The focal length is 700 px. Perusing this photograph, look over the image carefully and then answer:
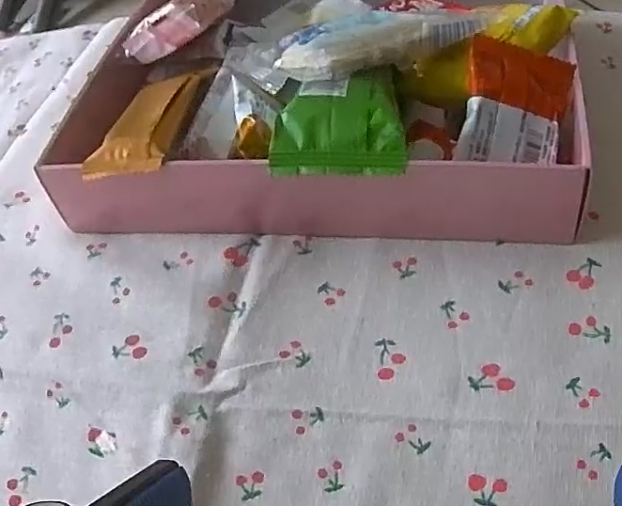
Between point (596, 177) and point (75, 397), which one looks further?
point (596, 177)

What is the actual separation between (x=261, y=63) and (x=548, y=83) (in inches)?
5.92

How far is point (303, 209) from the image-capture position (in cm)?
30.3

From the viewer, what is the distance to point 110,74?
36.8cm

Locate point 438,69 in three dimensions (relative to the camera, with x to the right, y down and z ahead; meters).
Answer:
(0.057, -0.085, 0.312)

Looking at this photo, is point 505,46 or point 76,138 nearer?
point 505,46

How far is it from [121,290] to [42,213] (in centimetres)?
8.8

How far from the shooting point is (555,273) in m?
0.280

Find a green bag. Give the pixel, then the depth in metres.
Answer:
[342, 125], 0.278 metres

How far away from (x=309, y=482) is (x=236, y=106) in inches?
6.89

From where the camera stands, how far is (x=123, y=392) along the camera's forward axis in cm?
27.4

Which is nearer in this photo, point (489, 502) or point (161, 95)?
point (489, 502)

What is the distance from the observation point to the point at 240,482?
0.794 feet

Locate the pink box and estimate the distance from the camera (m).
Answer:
[328,210], 0.300 m

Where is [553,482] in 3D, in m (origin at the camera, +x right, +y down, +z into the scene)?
(0.082, 0.078, 0.220)

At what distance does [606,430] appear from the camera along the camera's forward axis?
0.228 meters

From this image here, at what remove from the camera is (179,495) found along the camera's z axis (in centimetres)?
11.7

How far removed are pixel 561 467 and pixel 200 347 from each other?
14.8cm

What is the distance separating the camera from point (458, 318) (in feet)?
0.898
